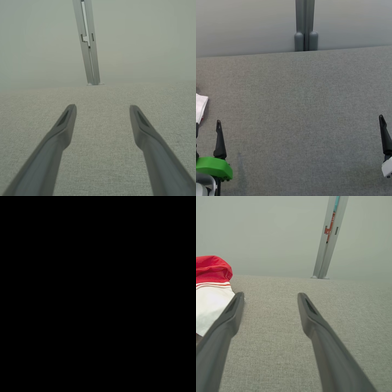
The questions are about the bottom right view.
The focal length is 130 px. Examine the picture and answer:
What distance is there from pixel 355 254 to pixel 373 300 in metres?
0.436

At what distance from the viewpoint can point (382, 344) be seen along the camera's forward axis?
0.849ft

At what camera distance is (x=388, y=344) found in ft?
0.852

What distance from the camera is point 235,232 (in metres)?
0.595

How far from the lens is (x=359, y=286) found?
0.449 m

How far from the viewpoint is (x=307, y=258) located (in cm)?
71.5

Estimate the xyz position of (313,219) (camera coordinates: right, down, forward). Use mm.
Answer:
(90, -337, 617)

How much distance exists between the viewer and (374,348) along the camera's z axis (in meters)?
0.249

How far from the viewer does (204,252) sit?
2.044 feet

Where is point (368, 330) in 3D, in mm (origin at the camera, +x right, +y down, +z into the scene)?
(137, 68, 281)

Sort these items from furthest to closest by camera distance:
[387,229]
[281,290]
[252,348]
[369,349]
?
[387,229], [281,290], [369,349], [252,348]

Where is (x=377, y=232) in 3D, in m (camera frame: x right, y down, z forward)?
(0.386, -0.290, 0.685)

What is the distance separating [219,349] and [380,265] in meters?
0.895

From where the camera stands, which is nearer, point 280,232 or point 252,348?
point 252,348

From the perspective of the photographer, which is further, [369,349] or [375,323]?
[375,323]

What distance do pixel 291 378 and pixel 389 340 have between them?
193mm

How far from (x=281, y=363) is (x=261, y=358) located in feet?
0.102

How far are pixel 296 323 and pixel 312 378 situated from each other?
0.096 m

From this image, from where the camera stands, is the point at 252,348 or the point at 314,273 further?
the point at 314,273

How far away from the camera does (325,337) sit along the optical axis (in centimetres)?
7.4

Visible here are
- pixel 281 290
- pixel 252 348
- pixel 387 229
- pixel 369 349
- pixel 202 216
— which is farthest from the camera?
pixel 387 229

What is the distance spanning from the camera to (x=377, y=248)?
730 millimetres

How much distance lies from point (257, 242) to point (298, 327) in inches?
20.88
